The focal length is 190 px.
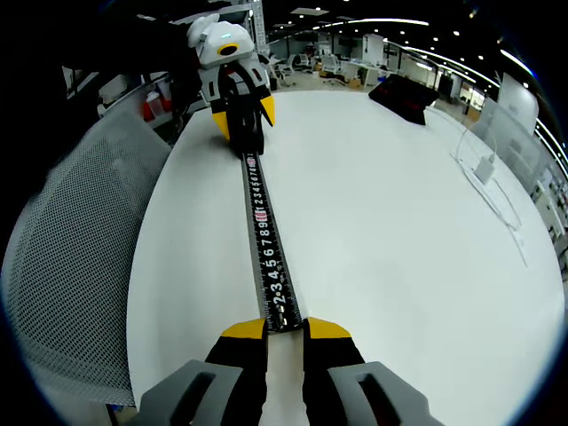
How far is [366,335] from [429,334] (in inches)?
2.51

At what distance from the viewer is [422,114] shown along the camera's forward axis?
13.54 inches

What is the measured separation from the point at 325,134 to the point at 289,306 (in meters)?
0.280

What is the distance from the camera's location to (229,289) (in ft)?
0.474

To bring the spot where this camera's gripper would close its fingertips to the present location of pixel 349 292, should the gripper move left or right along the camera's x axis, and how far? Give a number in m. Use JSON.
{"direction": "right", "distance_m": 0.048}

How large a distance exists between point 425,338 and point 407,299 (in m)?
0.042

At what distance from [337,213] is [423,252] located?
0.102m

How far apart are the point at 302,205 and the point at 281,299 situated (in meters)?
0.103

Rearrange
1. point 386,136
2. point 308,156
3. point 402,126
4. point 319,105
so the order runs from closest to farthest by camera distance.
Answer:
point 308,156, point 386,136, point 402,126, point 319,105

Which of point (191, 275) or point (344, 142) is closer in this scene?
point (191, 275)

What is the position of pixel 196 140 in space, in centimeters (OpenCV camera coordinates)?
(-18.1, -17.3, 32.8)

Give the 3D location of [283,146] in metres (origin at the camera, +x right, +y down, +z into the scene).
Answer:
(-0.002, -0.121, 0.272)

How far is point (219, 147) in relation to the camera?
292 millimetres

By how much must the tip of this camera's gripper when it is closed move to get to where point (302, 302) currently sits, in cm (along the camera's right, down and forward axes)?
(0.9, -0.2, 1.0)

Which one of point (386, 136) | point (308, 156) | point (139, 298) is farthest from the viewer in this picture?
point (386, 136)

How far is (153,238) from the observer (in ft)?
0.596

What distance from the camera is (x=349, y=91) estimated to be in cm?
52.0

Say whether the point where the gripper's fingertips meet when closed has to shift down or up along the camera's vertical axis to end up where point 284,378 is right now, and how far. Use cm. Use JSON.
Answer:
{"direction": "down", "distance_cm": 4.6}

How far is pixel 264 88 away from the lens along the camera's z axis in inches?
9.14

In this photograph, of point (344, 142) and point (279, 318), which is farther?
point (344, 142)

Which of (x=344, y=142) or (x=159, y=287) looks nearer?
(x=159, y=287)

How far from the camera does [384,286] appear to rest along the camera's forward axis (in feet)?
0.451

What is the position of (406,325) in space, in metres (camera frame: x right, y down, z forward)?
(0.100, 0.082, 0.114)

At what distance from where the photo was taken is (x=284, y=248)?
0.166 metres

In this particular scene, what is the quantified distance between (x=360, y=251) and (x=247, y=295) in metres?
0.105

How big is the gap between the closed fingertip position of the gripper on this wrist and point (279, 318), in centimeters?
1.1

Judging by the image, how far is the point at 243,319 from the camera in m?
0.129
